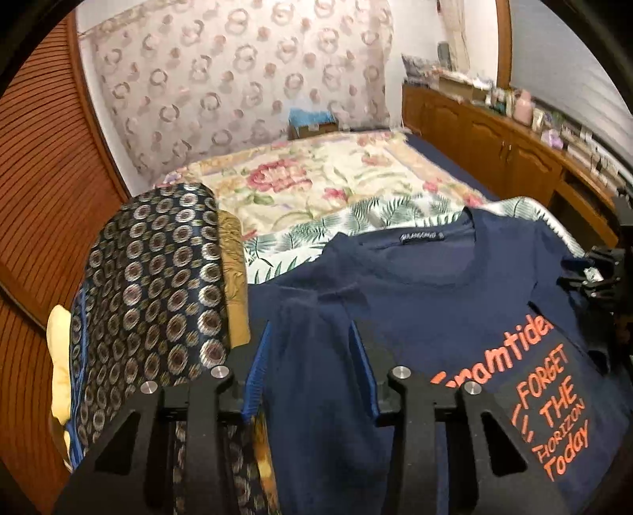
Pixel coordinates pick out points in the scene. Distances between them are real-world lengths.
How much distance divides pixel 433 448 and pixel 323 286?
17.8 cm

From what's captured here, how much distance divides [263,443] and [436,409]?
10.7 centimetres

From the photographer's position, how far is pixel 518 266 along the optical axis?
217 mm

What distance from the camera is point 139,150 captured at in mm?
1337

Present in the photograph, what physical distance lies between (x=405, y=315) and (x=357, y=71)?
191.5cm

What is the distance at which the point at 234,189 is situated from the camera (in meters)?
0.859

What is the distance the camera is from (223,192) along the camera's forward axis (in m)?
0.850

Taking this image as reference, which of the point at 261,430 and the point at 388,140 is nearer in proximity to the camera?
the point at 261,430

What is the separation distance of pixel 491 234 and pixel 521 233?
6.3 cm

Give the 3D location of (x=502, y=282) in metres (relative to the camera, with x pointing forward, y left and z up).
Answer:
(0.208, -0.208, -0.016)

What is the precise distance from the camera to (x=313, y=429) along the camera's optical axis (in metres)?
0.140

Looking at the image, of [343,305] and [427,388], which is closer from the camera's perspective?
[427,388]

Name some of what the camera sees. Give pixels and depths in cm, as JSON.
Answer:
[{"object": "navy T-shirt", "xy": [427, 301], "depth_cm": 20.4}]

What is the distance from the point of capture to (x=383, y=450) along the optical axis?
0.127 meters

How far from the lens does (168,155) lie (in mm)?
1463

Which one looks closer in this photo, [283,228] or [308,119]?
[283,228]

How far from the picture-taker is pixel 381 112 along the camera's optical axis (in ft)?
5.331

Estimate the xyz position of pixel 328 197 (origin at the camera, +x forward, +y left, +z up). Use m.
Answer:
(0.772, -0.054, 0.225)
